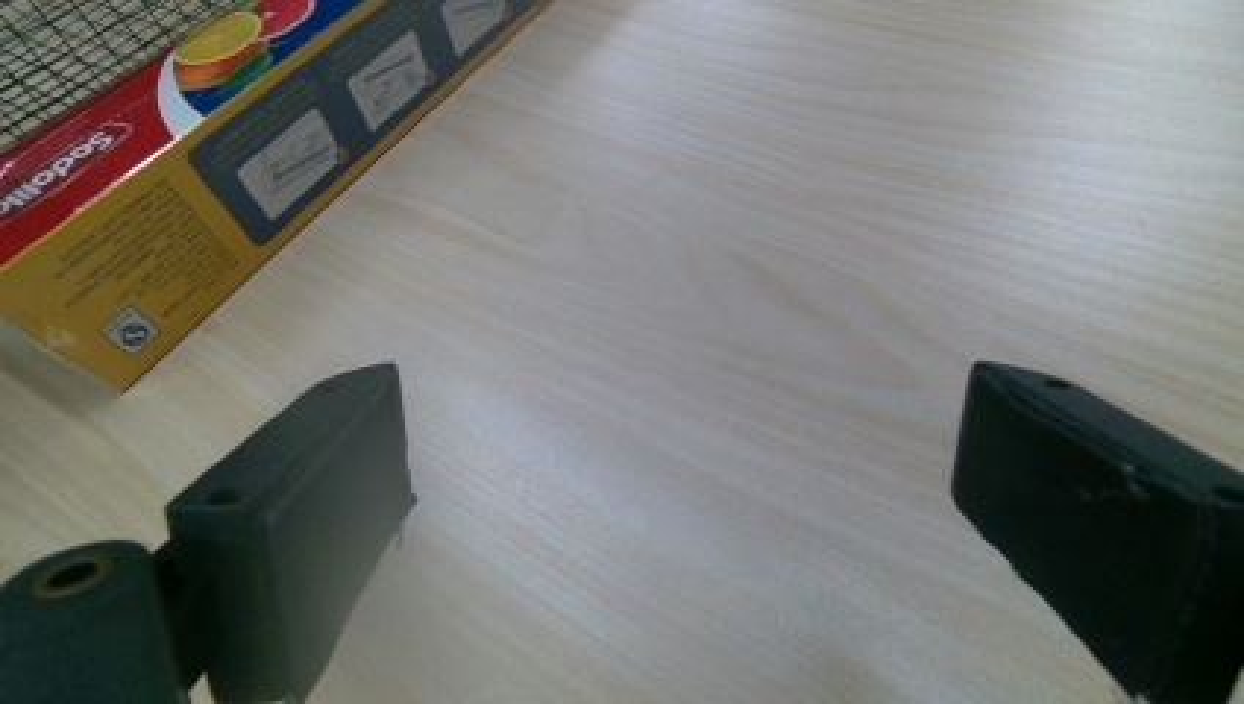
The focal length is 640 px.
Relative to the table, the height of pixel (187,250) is 2.3 centimetres.
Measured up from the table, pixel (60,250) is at 4.5 centimetres.
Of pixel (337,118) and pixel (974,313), pixel (974,313) is lower.
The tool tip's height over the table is 5.8 centimetres.
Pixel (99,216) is 4.6 centimetres above the table.
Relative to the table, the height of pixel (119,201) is 4.6 centimetres.
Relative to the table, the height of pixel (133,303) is 2.1 centimetres.
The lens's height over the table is 15.5 centimetres.
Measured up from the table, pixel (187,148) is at 4.7 centimetres.
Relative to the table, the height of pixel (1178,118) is 0.0 centimetres.
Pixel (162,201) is 3.9 centimetres above the table.
